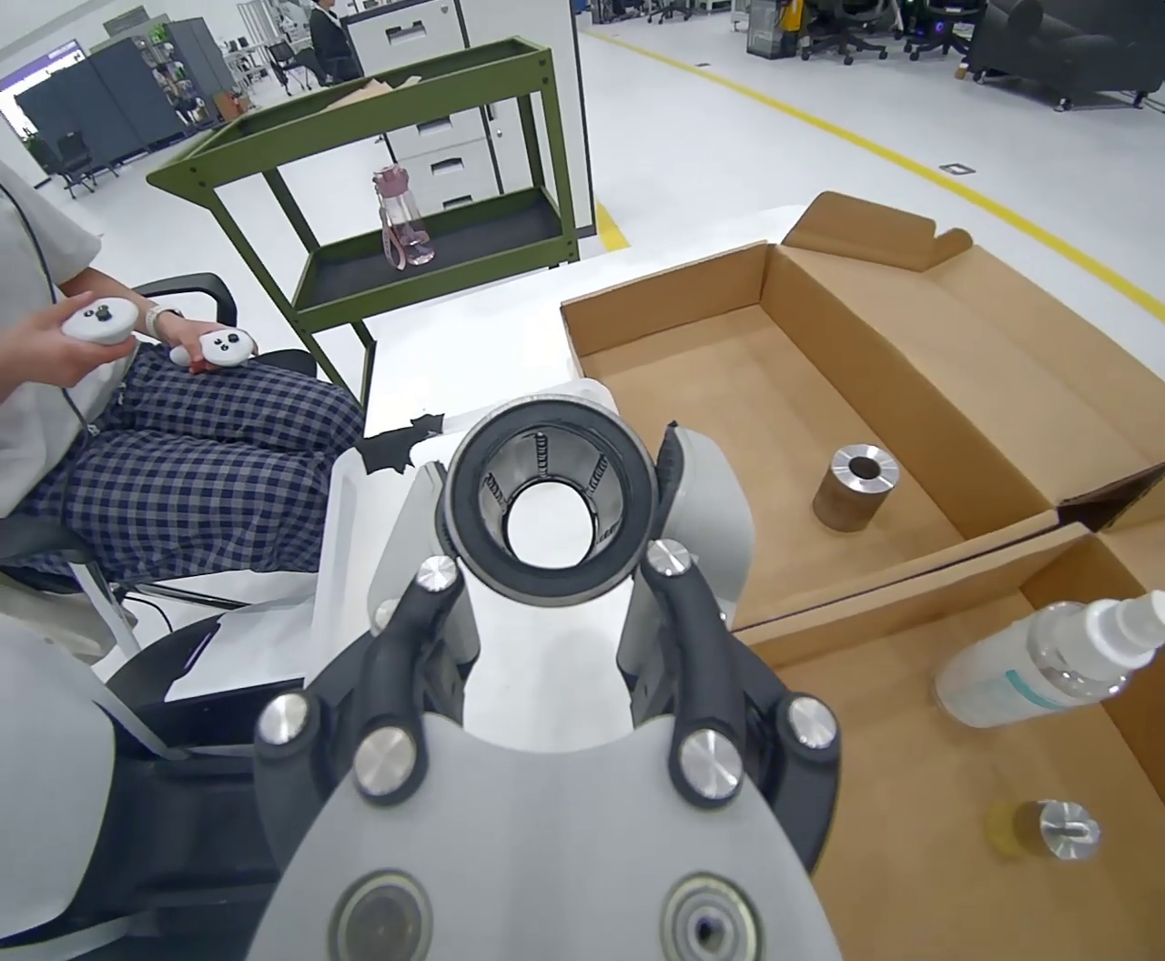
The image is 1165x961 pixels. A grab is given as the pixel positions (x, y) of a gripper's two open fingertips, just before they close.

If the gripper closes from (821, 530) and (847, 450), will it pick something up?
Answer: Yes

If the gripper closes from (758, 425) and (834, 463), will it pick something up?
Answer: No

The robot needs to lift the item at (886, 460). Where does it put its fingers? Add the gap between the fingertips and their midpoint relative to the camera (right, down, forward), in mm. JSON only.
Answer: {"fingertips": [[807, 472], [896, 516]], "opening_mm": 60, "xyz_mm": [194, 21, 288]}

